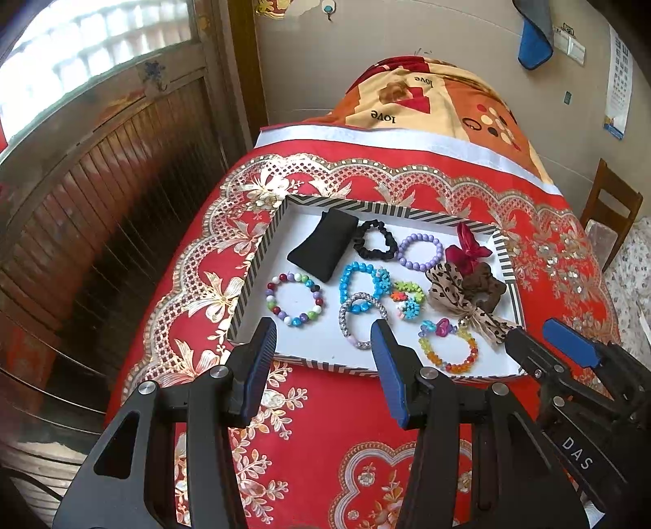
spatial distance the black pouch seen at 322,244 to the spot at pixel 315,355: 0.129m.
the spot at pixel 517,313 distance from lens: 0.234m.
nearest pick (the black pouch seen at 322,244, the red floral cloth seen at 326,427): The red floral cloth.
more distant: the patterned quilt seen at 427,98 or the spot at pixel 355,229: The patterned quilt seen at 427,98.
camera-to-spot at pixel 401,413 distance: 0.067m.
